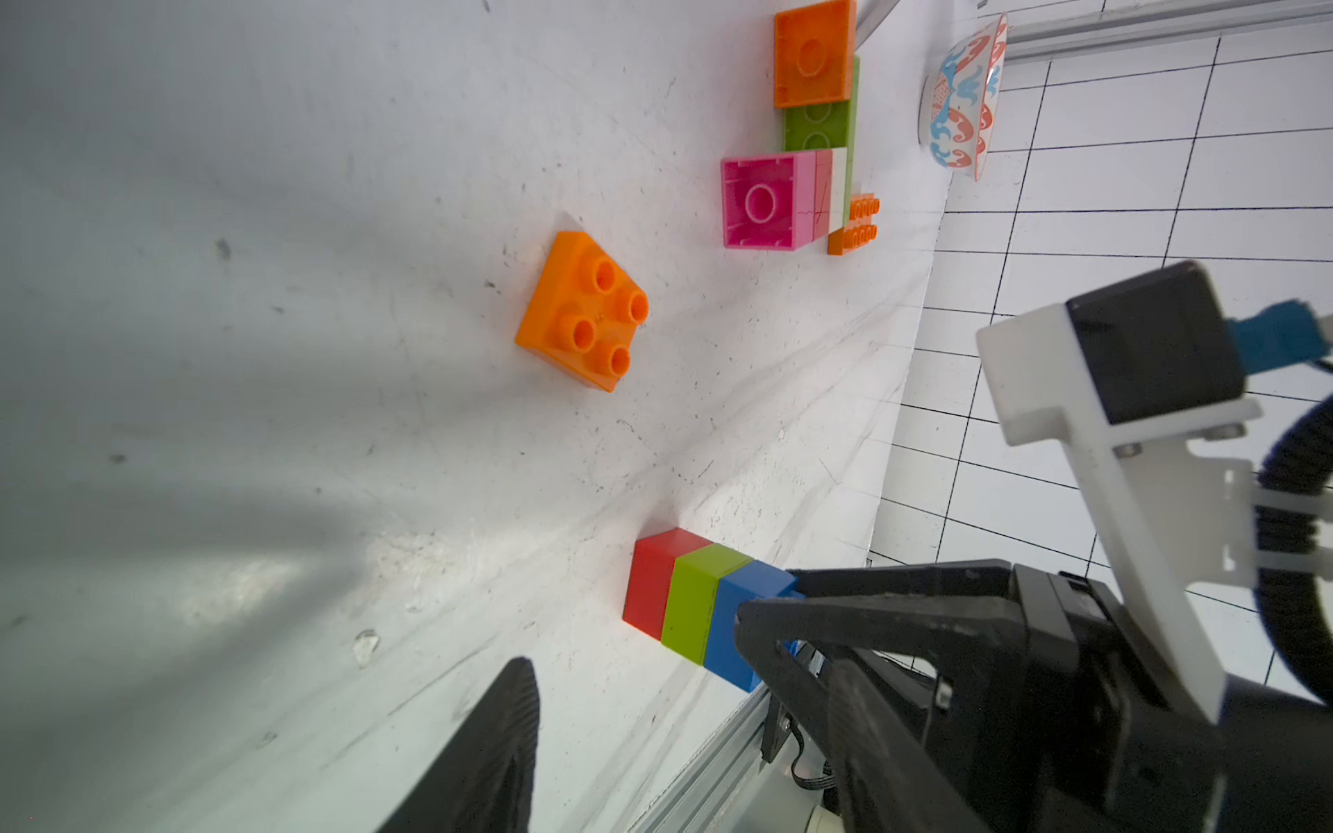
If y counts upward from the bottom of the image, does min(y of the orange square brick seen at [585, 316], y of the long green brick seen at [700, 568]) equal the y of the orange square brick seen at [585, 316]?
No.
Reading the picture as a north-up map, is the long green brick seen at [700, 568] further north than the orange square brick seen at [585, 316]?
No.
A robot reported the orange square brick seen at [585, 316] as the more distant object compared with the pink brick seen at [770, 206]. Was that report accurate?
No.
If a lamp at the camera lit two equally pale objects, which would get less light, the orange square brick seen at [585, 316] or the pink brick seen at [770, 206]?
The pink brick.
